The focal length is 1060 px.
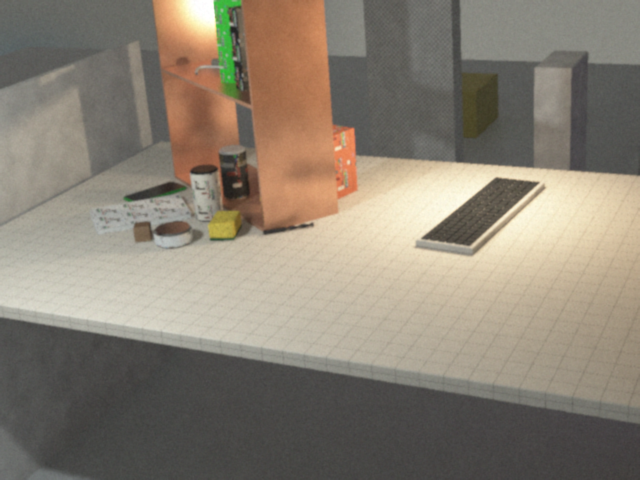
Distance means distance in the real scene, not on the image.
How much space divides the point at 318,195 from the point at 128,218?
0.455 m

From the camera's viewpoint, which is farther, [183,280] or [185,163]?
[185,163]

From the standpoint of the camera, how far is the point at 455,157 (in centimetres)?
425.9

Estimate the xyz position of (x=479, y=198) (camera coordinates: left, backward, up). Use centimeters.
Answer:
(-36.6, -243.4, 9.5)

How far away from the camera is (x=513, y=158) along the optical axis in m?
4.955

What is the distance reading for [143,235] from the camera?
2372 millimetres

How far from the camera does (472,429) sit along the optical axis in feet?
9.347

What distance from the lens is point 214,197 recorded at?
2.448 metres

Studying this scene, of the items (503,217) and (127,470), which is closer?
(503,217)

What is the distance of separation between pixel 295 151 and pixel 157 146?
0.840m

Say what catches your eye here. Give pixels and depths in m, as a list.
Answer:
- can [173, 235]: 2.315 m

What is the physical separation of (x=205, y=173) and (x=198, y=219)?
0.118m

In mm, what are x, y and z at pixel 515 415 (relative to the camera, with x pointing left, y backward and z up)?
(-535, -2898, -480)

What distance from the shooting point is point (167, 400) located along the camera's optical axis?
3.109 metres

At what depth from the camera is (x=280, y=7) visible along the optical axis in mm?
2229

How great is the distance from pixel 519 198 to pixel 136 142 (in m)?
1.203

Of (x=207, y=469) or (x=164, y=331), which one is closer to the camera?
(x=164, y=331)

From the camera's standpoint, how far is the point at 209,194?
244.0 centimetres
